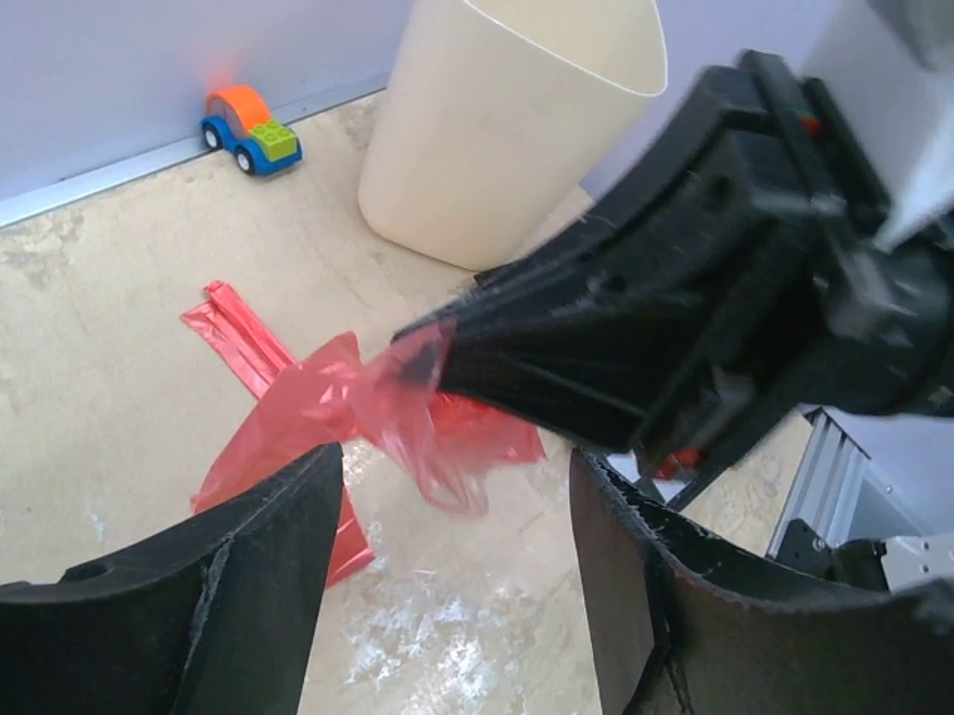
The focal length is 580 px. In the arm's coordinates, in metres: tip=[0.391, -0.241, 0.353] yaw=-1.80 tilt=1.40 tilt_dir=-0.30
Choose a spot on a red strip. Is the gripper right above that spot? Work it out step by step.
Red strip: pixel (227, 323)
Going straight down, the gripper lands at: (284, 622)
Error right in the picture ≈ -0.086 m
Error up in the picture ≈ 0.228 m
Picture right, in the arm's axes = (cos(yaw), sin(yaw)) = (cos(-1.80), sin(-1.80)) = (-0.227, -0.974)
Picture up, in the arm's axes = (-sin(yaw), cos(yaw)) = (0.974, -0.227)
Move = error right * picture right + error up * picture up = -0.086 * (-0.227, -0.974) + 0.228 * (0.974, -0.227) = (0.242, 0.032) m
New position = tip + move = (0.391, -0.241) + (0.242, 0.032) = (0.633, -0.209) m
Length of the move = sqrt(0.242^2 + 0.032^2) = 0.244 m
Lined up (within 0.02 m)? 0.244 >= 0.02, so no
